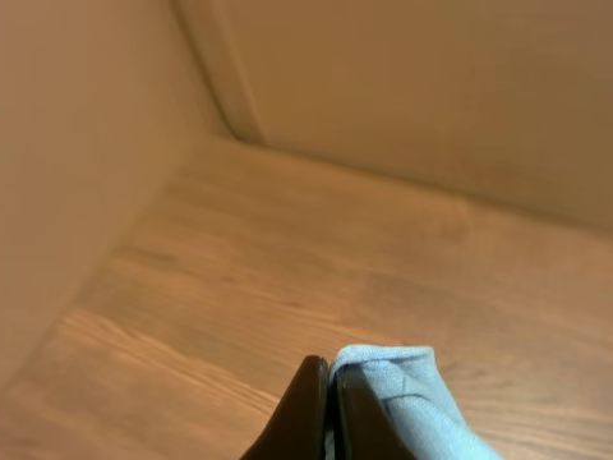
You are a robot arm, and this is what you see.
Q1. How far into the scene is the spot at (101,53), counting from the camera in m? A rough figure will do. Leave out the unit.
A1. 0.56

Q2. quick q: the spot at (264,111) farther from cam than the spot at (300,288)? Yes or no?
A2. Yes

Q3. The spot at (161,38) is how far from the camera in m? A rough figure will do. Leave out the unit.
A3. 0.64

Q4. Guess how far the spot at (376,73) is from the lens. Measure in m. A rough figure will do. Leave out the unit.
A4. 0.54

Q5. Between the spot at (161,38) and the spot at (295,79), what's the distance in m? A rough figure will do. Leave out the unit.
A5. 0.22

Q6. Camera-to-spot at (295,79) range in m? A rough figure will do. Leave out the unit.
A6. 0.61

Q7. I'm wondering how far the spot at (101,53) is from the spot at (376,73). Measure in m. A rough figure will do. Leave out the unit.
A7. 0.36

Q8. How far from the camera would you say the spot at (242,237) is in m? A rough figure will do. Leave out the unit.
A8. 0.66

